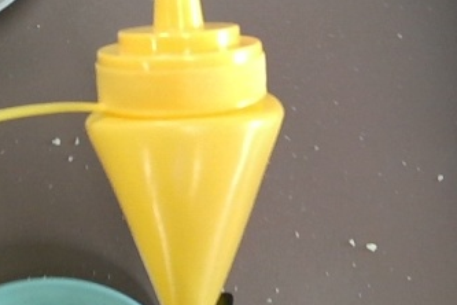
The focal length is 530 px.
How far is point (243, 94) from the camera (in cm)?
11.8
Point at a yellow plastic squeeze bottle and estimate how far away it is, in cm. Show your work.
Location: (184, 128)
Edges: (116, 194), (272, 149)
Size in pixels = sqrt((272 - 116)^2 + (194 - 149)^2) = 162 px
Physical size: about 3.7 cm
Distance = focal length * physical size / size in pixels = 530 * 3.7 / 162 = 12.1 cm
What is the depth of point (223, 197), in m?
0.117
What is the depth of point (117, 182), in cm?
11.7
